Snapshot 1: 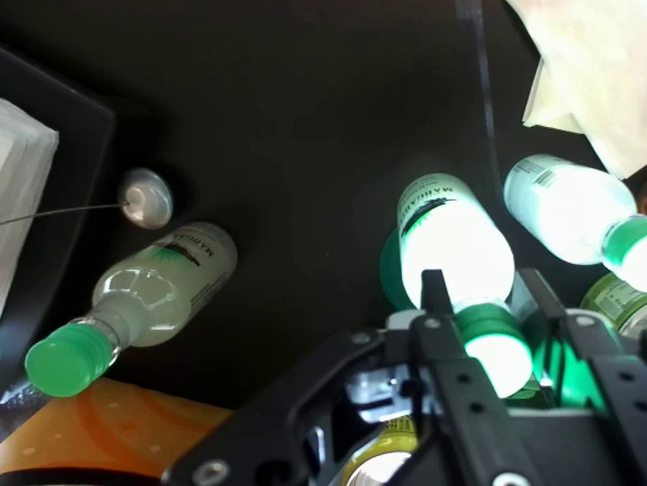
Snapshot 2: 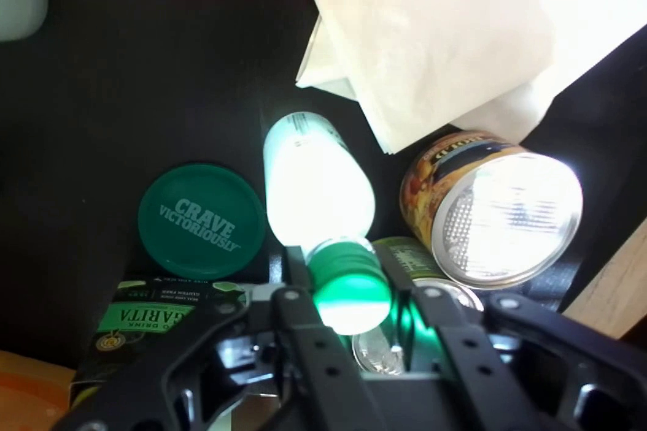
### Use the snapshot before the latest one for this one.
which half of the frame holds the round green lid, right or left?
left

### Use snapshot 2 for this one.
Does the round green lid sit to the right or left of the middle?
left

